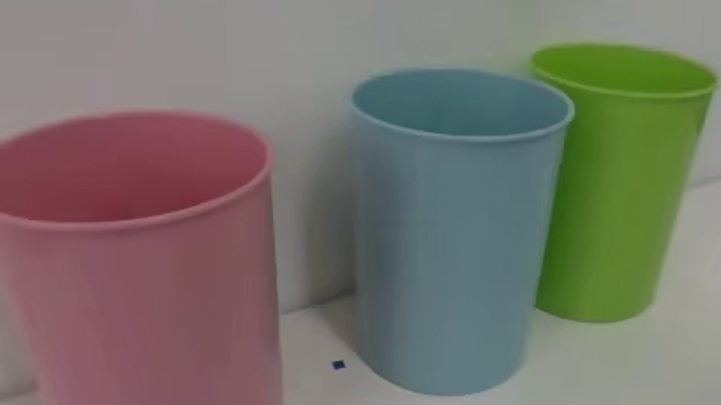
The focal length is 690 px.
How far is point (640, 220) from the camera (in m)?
0.605
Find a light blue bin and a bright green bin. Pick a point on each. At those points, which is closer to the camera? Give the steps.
Light blue bin: at (452, 233), depth ≈ 48.4 cm
Bright green bin: at (619, 182), depth ≈ 58.0 cm
Depths: 48.4 < 58.0
Closer to the camera: light blue bin
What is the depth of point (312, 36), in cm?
53.1
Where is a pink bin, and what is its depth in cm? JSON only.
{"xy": [150, 312], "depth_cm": 36.2}
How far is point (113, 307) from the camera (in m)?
0.354
